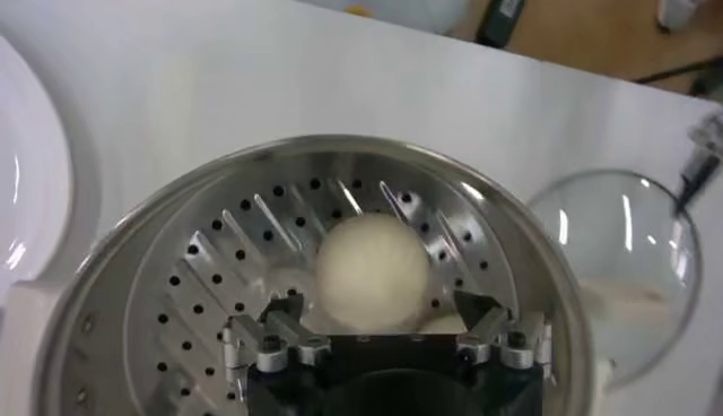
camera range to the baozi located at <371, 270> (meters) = 0.215
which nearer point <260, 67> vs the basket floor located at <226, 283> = basket floor located at <226, 283>
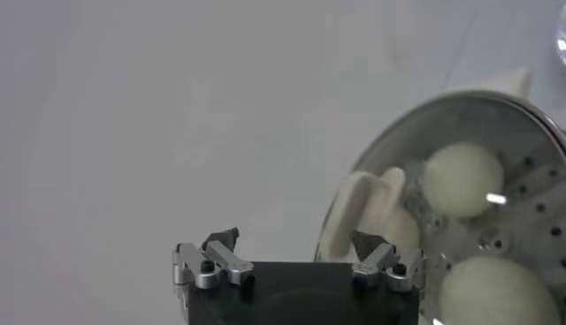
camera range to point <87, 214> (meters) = 0.494
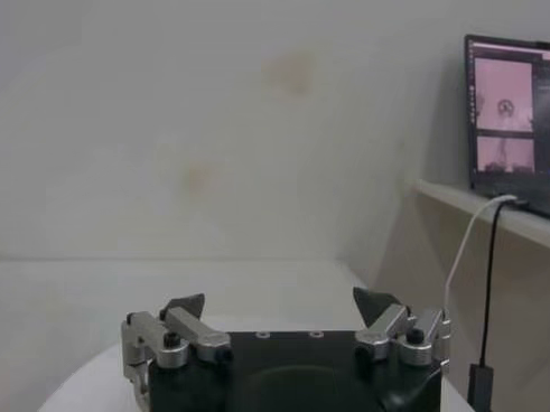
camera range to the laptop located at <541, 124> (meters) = 0.627
